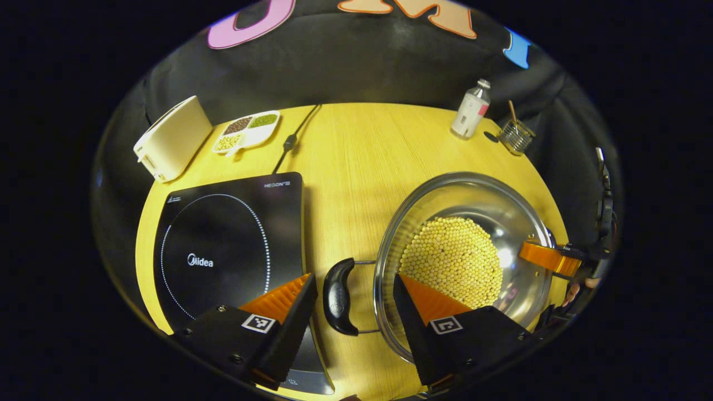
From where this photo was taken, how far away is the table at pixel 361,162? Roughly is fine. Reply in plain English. From where the picture was taken, the table at pixel 361,162 is about 0.28 meters away.
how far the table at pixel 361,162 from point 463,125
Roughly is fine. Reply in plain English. In the real scene, the table at pixel 361,162 and point 463,125 are separated by 0.26 meters, point to point.
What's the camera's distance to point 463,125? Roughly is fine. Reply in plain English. The estimated depth of point 463,125 from the camera is 0.31 meters.
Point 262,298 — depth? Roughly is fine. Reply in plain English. The distance between the lens and point 262,298 is 0.09 meters.
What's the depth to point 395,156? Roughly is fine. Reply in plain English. As far as I can tell, point 395,156 is 0.29 meters from the camera.
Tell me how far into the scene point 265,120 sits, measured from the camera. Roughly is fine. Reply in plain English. In this image, the depth of point 265,120 is roughly 0.33 meters.
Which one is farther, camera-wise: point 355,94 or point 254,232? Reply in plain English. Of the two, point 355,94 and point 254,232, the farther is point 355,94.
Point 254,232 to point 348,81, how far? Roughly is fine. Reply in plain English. The segment joining point 254,232 and point 348,81 has a length of 0.42 meters.
